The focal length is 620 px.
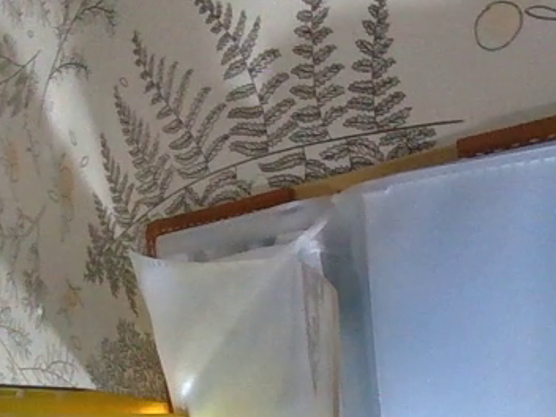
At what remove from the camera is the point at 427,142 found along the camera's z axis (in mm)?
113

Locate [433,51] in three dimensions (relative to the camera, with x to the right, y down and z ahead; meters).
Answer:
(0.028, -0.028, 0.112)

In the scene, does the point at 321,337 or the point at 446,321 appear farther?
the point at 321,337

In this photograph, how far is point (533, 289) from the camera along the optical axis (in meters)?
0.092

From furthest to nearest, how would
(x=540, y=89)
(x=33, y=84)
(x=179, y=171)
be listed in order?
(x=33, y=84) > (x=179, y=171) > (x=540, y=89)

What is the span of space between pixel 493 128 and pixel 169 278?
0.087m

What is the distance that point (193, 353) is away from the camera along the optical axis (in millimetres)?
154

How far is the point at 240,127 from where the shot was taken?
0.156 m

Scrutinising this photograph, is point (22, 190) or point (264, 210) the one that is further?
point (22, 190)

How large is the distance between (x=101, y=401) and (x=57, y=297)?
0.285 ft

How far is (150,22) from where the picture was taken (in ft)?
0.612

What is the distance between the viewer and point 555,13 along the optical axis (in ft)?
0.310

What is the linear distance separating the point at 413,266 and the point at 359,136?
0.102 ft

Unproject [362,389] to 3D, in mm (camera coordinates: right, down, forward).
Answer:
(17, 36, 119)

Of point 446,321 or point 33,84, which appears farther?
point 33,84

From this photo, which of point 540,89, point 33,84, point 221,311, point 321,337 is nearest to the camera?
point 540,89

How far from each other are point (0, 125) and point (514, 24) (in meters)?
0.251

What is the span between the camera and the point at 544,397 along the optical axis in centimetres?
9.1

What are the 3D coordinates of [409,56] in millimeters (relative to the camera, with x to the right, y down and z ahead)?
(25, -28, 116)

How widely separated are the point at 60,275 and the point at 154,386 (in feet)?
0.248

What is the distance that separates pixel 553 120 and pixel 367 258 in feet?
0.136

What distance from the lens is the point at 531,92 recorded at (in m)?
0.098

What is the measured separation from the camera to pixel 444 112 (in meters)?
0.110
